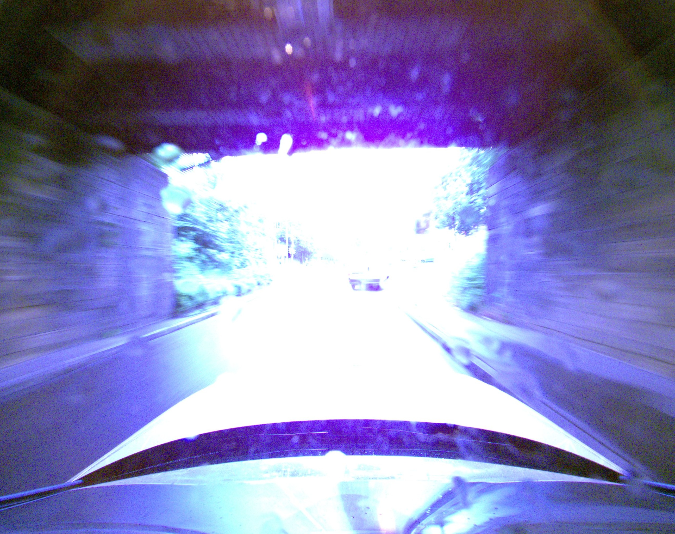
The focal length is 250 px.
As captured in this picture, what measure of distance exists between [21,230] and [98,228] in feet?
3.90

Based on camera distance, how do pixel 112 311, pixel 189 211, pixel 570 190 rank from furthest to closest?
pixel 189 211
pixel 112 311
pixel 570 190

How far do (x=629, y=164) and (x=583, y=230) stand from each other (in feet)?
3.38

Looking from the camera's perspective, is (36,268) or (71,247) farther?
(71,247)

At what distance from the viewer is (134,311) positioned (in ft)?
18.9

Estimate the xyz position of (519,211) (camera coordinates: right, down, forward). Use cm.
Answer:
(393, -119, 559)

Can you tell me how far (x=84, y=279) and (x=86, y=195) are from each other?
1581 mm

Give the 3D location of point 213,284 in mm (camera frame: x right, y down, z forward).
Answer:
(-4723, 683, 9306)

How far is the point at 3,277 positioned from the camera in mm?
3626

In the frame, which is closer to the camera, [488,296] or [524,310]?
[524,310]

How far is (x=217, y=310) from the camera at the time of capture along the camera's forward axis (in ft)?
26.8

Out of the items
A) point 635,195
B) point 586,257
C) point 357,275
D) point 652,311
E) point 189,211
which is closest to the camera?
point 652,311

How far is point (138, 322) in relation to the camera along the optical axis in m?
5.87

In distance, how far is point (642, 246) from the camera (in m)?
3.25

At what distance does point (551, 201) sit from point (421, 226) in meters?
4.11

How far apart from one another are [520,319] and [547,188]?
2675mm

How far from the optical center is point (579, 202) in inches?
163

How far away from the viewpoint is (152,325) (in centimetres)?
606

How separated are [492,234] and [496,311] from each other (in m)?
1.99

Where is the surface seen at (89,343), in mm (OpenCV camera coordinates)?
(-4652, 1417, 4645)

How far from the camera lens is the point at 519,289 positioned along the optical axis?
557cm

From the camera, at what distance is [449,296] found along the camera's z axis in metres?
8.94

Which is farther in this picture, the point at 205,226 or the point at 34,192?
the point at 205,226
